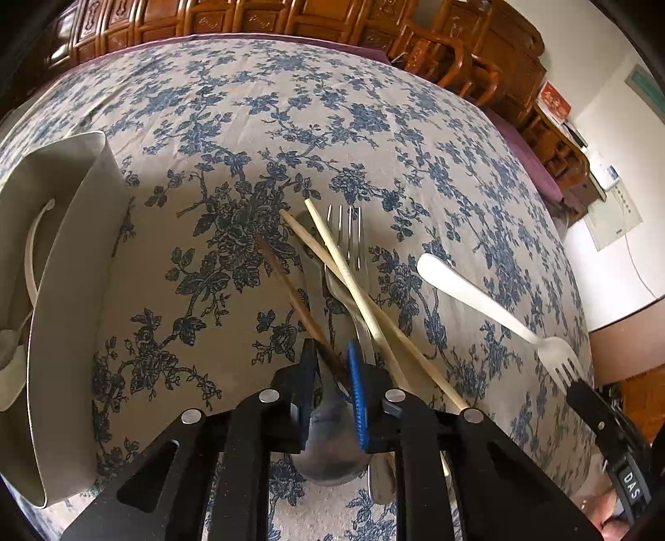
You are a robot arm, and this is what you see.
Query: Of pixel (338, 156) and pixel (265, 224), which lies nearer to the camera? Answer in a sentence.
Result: Looking at pixel (338, 156) and pixel (265, 224), what sits nearer the lens is pixel (265, 224).
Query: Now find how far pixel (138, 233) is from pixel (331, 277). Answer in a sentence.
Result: In the real scene, pixel (331, 277) and pixel (138, 233) are separated by 0.127 m, point to point.
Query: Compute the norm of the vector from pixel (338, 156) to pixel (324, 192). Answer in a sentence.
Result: In the real scene, pixel (338, 156) and pixel (324, 192) are separated by 0.047 m, point to point.
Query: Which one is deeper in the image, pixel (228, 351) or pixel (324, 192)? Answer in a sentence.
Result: Comparing pixel (324, 192) with pixel (228, 351), the object at greater depth is pixel (324, 192).
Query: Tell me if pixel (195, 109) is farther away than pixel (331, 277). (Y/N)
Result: Y.
